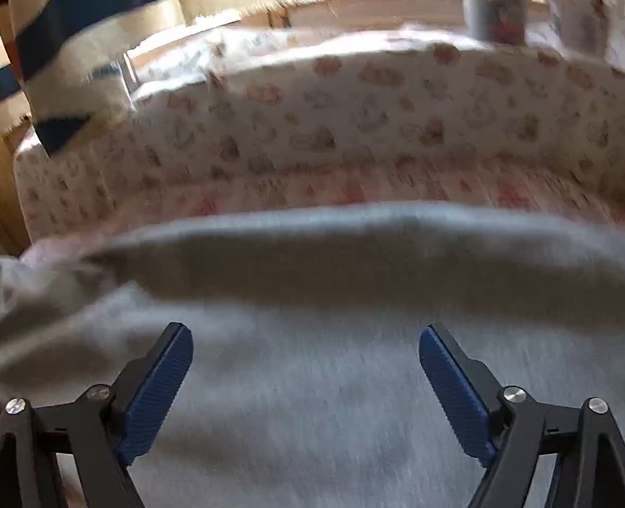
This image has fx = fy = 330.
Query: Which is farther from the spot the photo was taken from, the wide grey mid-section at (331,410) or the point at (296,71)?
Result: The point at (296,71).
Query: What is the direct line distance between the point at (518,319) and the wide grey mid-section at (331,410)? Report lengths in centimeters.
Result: Approximately 11.8cm.
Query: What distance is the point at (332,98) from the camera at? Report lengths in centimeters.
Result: Approximately 33.1cm.
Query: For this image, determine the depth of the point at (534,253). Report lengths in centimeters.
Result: Approximately 16.5cm.
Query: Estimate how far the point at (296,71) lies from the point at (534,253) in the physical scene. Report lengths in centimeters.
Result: Approximately 29.2cm.
